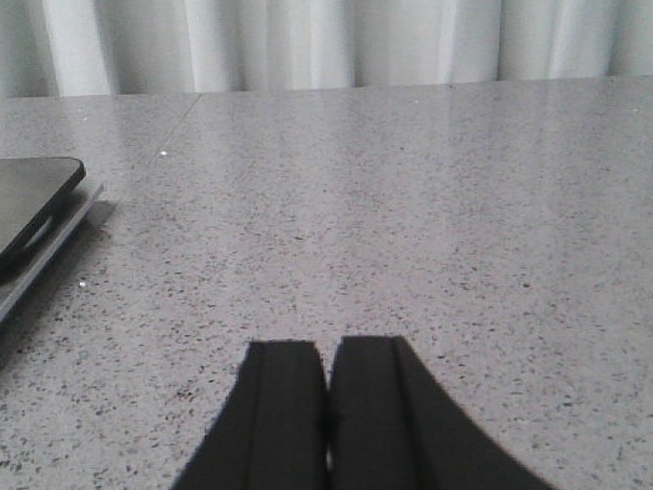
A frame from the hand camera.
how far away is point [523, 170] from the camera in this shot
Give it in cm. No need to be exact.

44 cm

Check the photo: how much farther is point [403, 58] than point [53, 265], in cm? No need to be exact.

36 cm

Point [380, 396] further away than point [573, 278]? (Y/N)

N

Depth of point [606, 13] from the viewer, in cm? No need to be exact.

65 cm

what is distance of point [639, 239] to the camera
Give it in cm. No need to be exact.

34 cm

